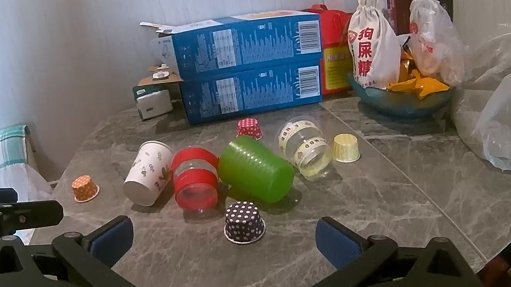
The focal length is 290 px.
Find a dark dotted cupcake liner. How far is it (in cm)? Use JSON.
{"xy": [243, 221], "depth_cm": 30.5}
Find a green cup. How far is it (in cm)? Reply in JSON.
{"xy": [256, 169], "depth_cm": 34.7}
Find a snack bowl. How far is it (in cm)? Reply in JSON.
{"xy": [402, 98], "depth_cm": 42.8}
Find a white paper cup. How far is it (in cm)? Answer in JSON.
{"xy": [148, 173], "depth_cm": 38.8}
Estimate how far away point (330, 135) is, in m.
0.490
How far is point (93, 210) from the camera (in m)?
0.413
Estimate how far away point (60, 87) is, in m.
0.773
